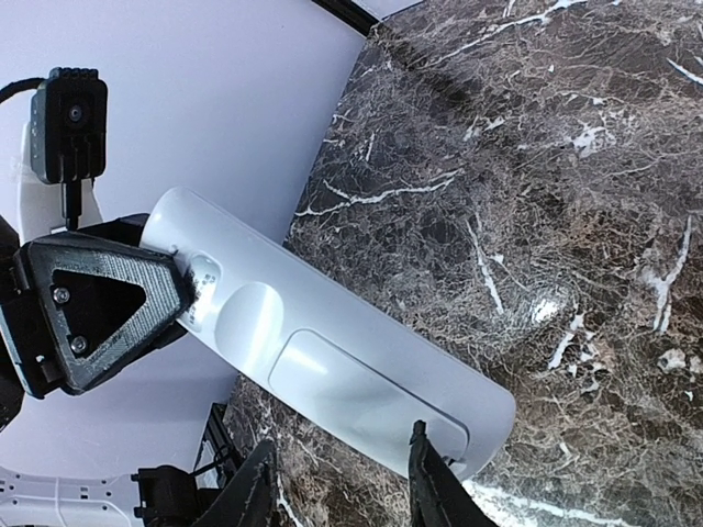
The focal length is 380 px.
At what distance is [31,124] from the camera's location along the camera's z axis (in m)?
0.125

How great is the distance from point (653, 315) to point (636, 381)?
3.8 centimetres

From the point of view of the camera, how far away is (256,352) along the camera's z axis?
0.362ft

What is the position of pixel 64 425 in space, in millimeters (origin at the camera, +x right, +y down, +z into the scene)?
(-458, 267, 465)

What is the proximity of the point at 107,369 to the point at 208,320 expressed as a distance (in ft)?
0.176

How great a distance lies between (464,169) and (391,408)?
26.1 cm

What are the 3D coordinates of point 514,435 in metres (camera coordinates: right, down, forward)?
(0.112, 0.111, 0.209)

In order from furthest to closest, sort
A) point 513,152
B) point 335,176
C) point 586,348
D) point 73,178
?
point 335,176 → point 513,152 → point 586,348 → point 73,178

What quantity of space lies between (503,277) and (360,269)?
0.164 m

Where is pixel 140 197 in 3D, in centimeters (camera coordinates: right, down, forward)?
(-28.3, -9.4, 47.2)

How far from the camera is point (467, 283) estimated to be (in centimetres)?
27.7

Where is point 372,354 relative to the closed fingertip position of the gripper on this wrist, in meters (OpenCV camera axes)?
(0.008, -0.027, 0.009)

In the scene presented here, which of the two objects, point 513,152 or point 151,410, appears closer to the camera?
point 513,152

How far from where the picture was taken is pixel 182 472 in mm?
376

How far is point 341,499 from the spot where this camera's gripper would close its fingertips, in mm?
273

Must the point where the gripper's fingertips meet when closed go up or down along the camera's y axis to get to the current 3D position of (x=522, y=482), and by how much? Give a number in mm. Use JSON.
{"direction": "down", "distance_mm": 86}

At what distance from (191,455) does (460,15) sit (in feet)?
2.630

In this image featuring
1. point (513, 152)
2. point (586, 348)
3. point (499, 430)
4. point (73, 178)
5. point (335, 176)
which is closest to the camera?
point (499, 430)

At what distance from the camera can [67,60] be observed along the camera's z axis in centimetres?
37.1

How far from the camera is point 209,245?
0.366 ft

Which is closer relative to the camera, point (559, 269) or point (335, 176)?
point (559, 269)

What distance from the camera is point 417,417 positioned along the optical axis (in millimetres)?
98

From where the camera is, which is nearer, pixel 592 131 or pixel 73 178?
pixel 73 178

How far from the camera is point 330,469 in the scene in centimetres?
33.1

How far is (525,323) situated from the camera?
229mm

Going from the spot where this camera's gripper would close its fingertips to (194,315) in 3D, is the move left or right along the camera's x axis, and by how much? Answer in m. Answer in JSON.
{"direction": "left", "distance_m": 0.048}

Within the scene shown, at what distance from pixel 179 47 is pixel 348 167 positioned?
1.021 ft
